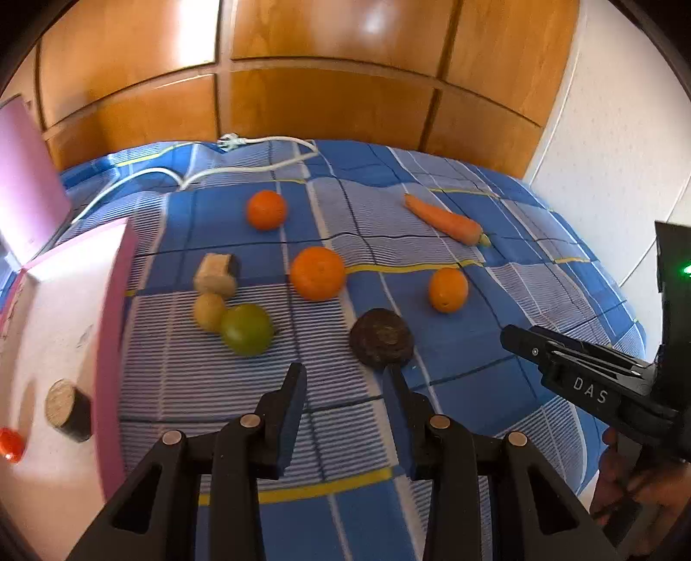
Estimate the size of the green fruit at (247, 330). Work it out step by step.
Actual size ≈ 3.2 cm
Endpoints: (247, 303), (247, 356)
Size in pixels = 356 - 303 = 53 px
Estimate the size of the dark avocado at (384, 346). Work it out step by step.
Actual size ≈ 4.2 cm
Endpoints: (361, 315), (401, 367)
Size in pixels = sqrt((401 - 361)^2 + (367 - 315)^2) = 66 px
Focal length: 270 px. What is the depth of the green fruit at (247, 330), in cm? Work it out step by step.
Depth = focal length * actual size / size in pixels = 270 * 3.2 / 53 = 16.3 cm
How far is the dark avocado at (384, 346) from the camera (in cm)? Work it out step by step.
Depth = focal length * actual size / size in pixels = 270 * 4.2 / 66 = 17.2 cm
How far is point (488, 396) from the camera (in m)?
0.161
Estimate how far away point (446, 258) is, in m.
0.256
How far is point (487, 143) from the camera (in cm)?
47.7
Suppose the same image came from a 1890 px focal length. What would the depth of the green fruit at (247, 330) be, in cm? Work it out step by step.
Depth = focal length * actual size / size in pixels = 1890 * 3.2 / 53 = 114.1 cm
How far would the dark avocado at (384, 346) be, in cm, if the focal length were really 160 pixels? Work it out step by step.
Depth = focal length * actual size / size in pixels = 160 * 4.2 / 66 = 10.2 cm
